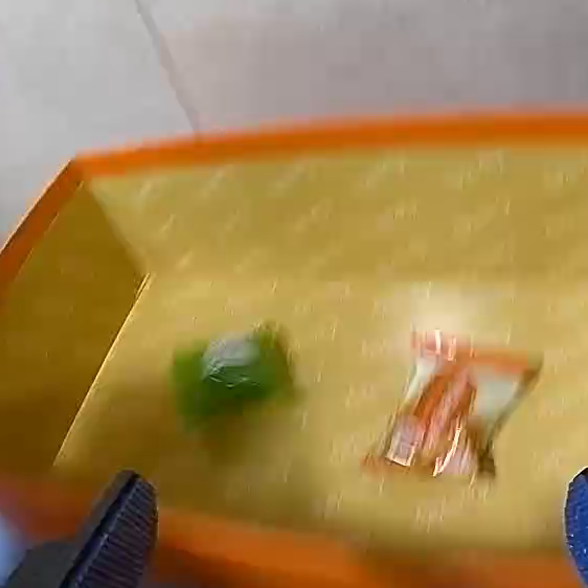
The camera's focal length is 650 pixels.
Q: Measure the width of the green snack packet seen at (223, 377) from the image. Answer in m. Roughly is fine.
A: Best guess: 0.04 m.
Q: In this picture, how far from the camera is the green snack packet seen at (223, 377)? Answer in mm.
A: It's about 353 mm away.
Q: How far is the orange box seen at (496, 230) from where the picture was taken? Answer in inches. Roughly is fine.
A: Close to 14 in.
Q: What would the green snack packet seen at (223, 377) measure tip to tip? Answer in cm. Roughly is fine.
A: Probably 7 cm.
